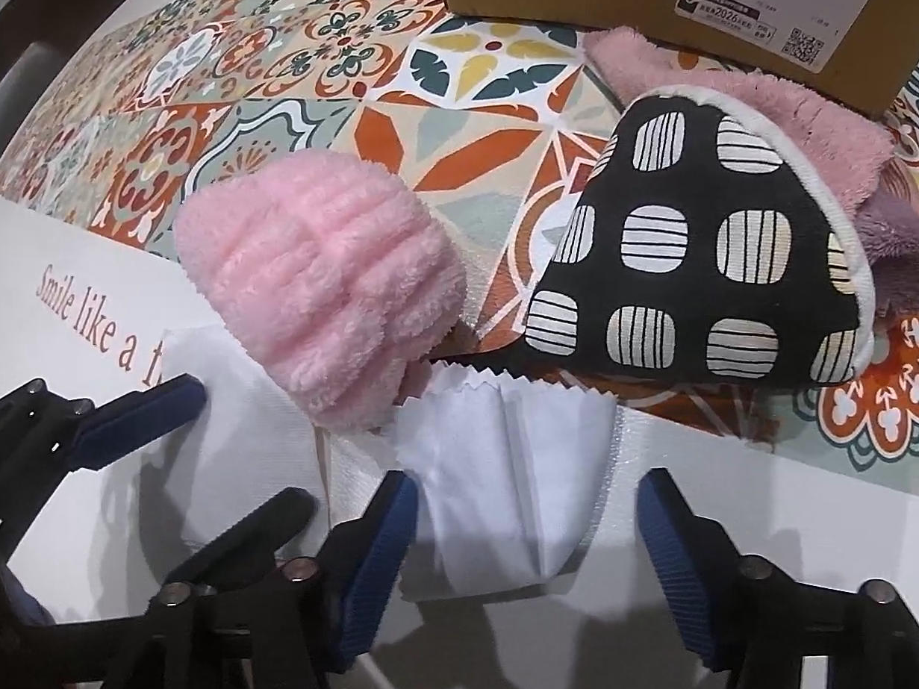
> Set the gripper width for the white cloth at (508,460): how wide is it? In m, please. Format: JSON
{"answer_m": 0.049}
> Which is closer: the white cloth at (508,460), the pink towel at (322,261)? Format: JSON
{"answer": "pink towel"}
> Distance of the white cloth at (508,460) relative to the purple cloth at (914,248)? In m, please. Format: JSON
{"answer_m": 0.119}
